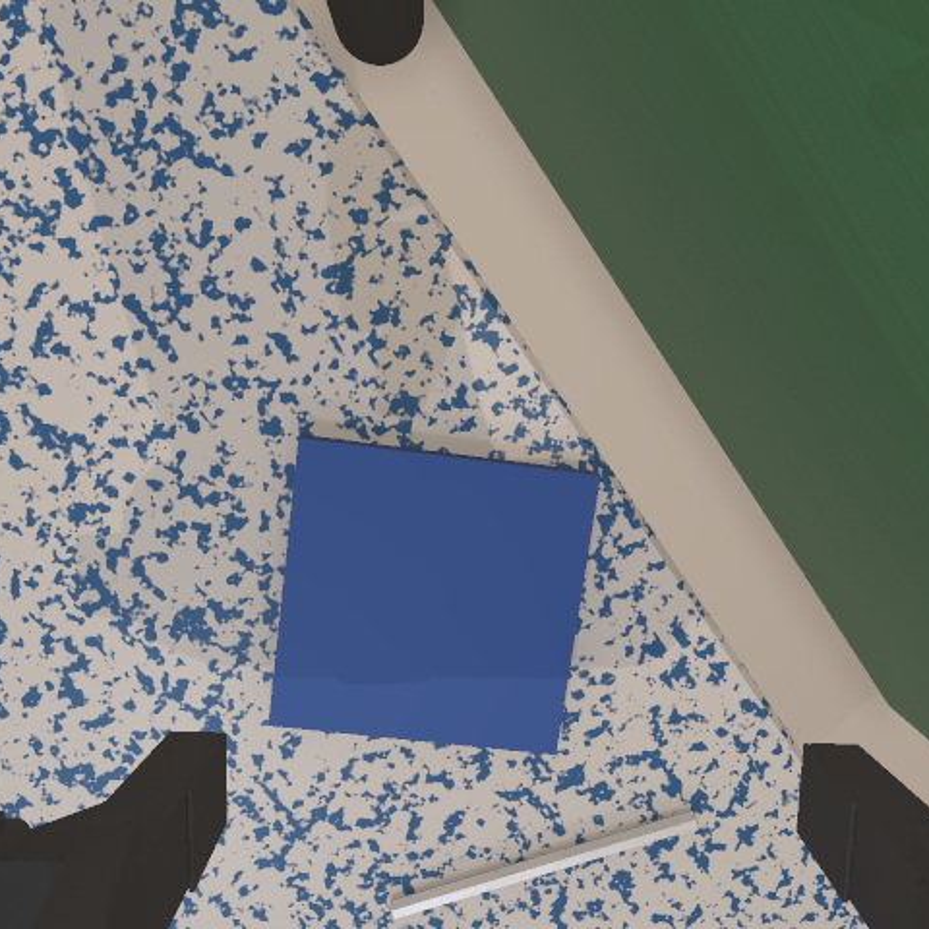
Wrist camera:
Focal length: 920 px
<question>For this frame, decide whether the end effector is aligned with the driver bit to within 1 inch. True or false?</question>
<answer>false</answer>
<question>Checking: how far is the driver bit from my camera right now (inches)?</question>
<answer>9.3 inches</answer>
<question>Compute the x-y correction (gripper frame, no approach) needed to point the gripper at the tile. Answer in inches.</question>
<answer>left: 0.6 inches, then up: 0.3 inches</answer>
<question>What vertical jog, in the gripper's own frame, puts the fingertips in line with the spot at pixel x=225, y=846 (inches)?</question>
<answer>down: 2.4 inches</answer>
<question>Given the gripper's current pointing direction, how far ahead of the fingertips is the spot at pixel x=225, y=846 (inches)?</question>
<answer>3.3 inches</answer>
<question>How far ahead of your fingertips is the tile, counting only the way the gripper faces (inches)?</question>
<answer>3.1 inches</answer>
